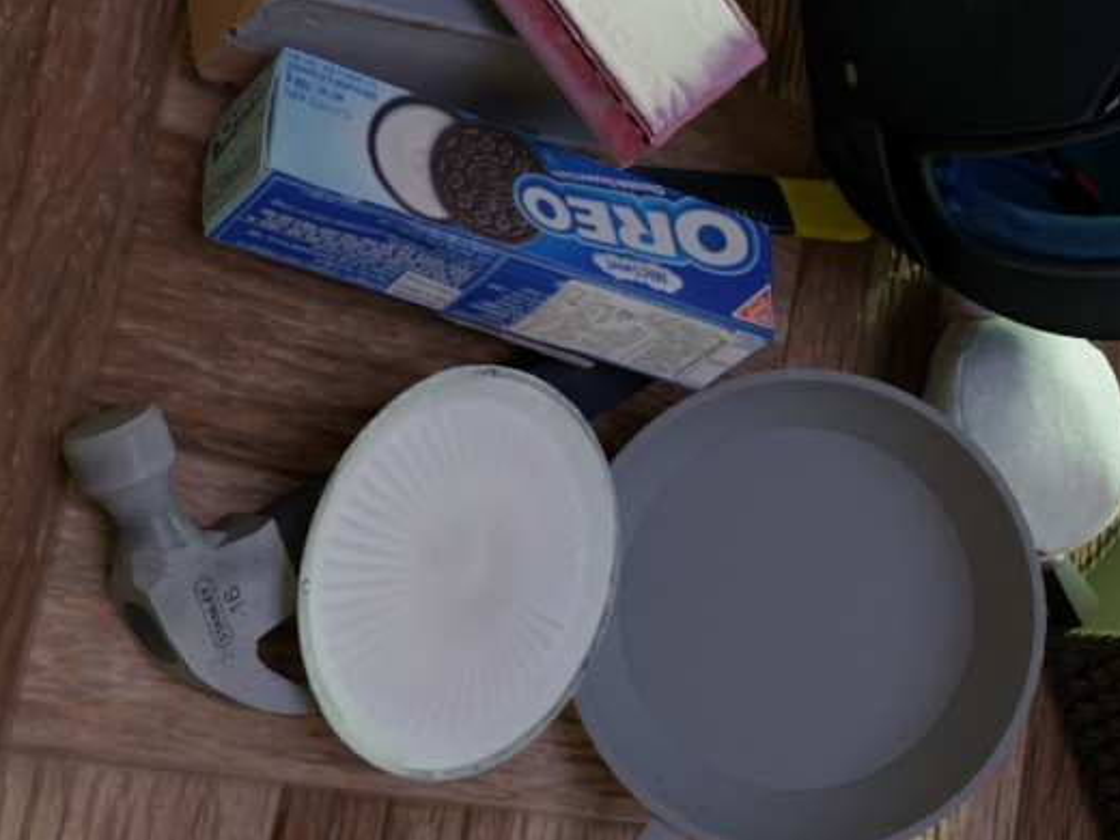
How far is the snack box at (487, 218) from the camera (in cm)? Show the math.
Endpoints: (210, 135), (776, 326)
Actual span ~ 23.0 cm
Apparent span = sqrt((776 - 210)**2 + (326 - 135)**2) = 597 px
Focal length ~ 1980 px
Depth = focal length * actual span / apparent span = 1980 * 23.0 / 597 = 76.3 cm
